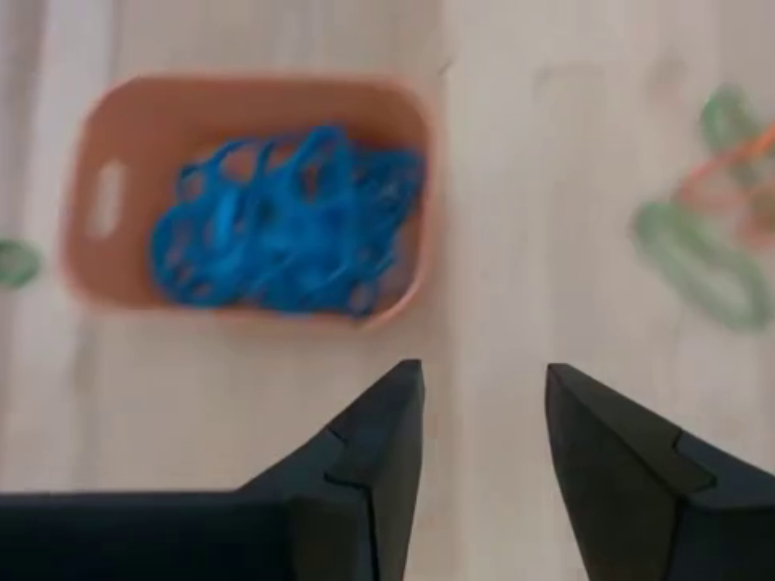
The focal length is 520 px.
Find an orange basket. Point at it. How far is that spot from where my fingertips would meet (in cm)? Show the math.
Where the fingertips would meet: at (489, 381), depth: about 10.9 cm
Orange basket: at (167, 118), depth: about 24.3 cm
Ahead = object depth - fingertip depth = 24.3 - 10.9 = 13.4 cm
Right of the fingertips: about -13.8 cm
Down from the fingertips: about -10.0 cm
Total distance = sqrt(ahead^2 + right^2 + down^2) = sqrt(13.4^2 + (-13.8)^2 + (-10.0)^2) = 21.7 cm
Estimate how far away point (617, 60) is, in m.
0.269
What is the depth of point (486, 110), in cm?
27.0
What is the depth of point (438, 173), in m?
0.267
